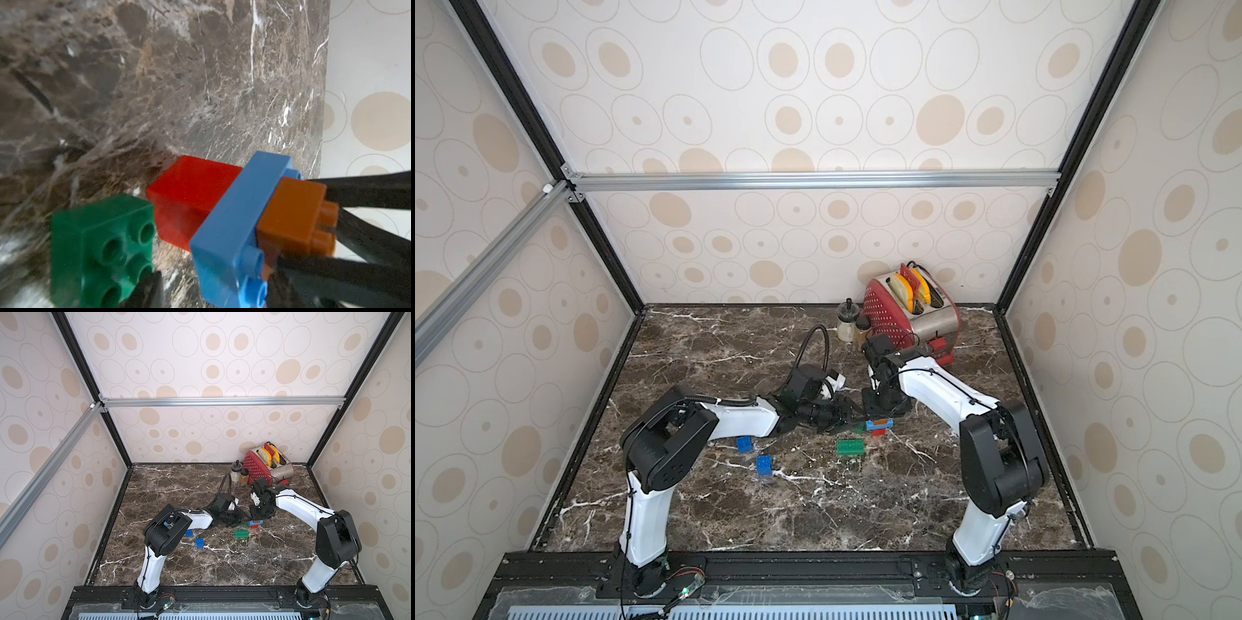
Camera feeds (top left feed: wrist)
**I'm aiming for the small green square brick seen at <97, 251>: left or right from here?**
Left

